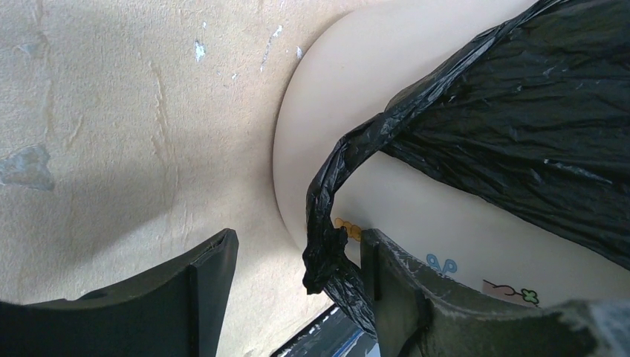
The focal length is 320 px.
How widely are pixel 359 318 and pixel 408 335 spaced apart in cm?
6.9

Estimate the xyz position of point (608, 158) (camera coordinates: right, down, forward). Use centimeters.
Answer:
(8.8, -0.7, 9.6)

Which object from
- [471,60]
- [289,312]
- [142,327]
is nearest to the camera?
[142,327]

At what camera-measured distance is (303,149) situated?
0.181m

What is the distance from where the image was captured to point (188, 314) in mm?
96

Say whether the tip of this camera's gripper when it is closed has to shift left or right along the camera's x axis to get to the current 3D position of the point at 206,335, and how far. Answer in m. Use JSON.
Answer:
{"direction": "left", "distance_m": 0.032}

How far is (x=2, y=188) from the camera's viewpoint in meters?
0.110

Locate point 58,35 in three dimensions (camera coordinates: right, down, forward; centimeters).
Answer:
(-9.3, -5.2, 11.2)

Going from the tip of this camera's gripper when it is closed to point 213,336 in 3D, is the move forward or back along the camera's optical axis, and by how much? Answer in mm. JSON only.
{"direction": "back", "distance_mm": 30}

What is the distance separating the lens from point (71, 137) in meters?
0.122

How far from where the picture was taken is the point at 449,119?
0.125 m

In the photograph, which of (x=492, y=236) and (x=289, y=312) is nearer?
(x=492, y=236)

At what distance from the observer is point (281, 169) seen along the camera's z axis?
197 mm

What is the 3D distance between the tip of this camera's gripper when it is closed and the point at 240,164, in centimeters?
6.7

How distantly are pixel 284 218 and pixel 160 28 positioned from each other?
0.420ft

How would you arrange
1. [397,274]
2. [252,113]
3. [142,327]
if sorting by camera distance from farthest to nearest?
1. [252,113]
2. [397,274]
3. [142,327]

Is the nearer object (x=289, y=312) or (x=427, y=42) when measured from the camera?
(x=427, y=42)

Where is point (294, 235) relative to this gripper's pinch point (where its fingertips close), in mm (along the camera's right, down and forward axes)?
(-9, 11, 68)

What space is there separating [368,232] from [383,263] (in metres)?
0.025

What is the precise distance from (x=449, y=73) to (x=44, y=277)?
0.180 m

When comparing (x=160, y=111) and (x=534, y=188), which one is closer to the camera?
(x=534, y=188)

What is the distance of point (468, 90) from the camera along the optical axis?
0.124 meters

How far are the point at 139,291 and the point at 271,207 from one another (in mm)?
143

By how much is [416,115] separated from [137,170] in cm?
12.5

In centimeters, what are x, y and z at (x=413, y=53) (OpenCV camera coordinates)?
(4.3, -5.9, 14.7)

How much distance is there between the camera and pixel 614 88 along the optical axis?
0.099 metres

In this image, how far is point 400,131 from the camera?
0.134 meters
